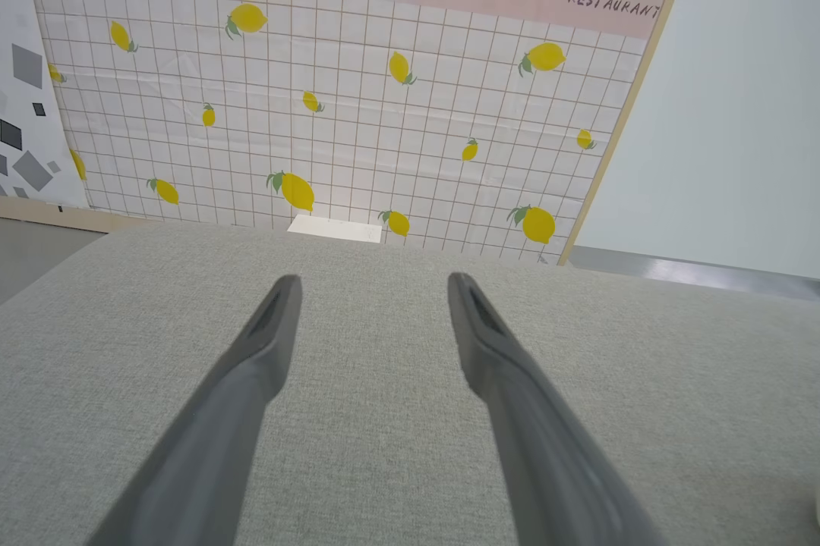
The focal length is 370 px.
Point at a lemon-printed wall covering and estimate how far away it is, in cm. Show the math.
Location: (412, 118)
Endpoints: (54, 82), (607, 146)
Size in the image = sqrt((607 - 54)^2 + (146 - 82)^2) = 557 px
Real size: about 119.9 cm
Distance = focal length * real size / size in the image = 370 * 119.9 / 557 = 79.6 cm
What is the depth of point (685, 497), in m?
0.187
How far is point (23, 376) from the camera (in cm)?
22.8
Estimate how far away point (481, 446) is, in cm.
20.6
